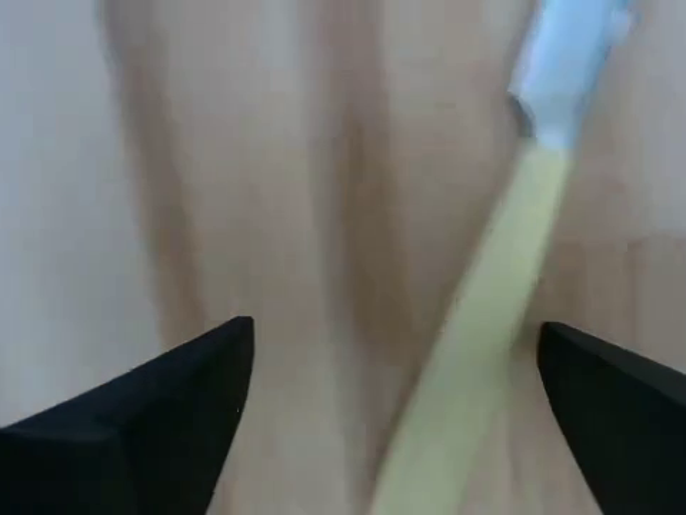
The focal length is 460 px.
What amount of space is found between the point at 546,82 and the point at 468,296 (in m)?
0.051

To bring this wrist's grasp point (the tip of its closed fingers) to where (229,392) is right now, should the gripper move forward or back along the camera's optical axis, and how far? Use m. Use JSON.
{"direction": "back", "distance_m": 0.021}

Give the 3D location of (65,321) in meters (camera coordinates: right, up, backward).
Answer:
(-0.075, -0.017, -0.126)

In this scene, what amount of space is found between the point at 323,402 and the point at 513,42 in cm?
9.8

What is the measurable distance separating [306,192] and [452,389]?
0.061 metres

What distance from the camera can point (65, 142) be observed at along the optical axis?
11.5cm

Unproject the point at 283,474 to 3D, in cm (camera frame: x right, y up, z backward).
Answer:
(-1.6, -6.0, -12.8)

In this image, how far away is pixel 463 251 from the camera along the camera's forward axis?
0.361 ft

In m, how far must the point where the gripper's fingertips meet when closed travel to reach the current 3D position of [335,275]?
0.023

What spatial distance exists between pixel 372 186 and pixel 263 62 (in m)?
0.038

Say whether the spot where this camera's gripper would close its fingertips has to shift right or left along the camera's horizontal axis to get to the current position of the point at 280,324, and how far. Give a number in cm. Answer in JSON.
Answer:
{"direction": "left", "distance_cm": 2.9}

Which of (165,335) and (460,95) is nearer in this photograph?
(460,95)

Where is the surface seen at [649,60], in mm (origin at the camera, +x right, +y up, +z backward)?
(66, 43, -97)

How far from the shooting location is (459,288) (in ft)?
0.367

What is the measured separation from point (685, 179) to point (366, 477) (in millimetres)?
108

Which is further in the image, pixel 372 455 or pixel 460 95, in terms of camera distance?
pixel 372 455

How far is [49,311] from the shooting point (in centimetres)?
12.6

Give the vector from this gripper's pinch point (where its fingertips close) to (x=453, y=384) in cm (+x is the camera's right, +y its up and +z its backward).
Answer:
(1.5, -1.2, -0.7)

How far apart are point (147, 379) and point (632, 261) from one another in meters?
0.106

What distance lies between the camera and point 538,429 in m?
0.117

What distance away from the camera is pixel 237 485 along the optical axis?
0.131 meters

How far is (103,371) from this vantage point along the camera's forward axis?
12.8 centimetres

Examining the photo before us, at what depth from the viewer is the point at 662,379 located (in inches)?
2.83

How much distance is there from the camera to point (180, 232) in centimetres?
11.7
